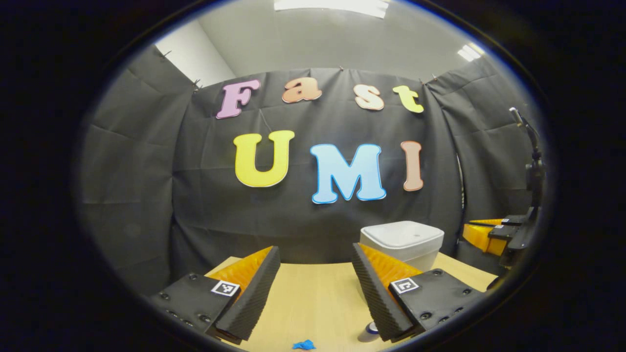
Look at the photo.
### Work out how far the surface at 181,198 is from the camera's viewpoint. A rough figure will do.
About 69 cm.

### Distance from the surface at 204,191 to the surface at 212,179? A rough figure will do.
About 10 cm.

### Let me check the distance from the surface at 181,198 to the surface at 290,83. A rough figure will do.
About 100 cm.

### How far back from the lens is the surface at 204,191? A rough figure will do.
About 71 cm.

### How far is the surface at 410,255 from where the picture was taken? A rough figure will do.
About 30 cm.

### does the surface at 290,83 sit further than 100 cm away from the lens
(yes/no)
No.

### Depth reading at the surface at 251,117? A rough figure will do.
About 73 cm.

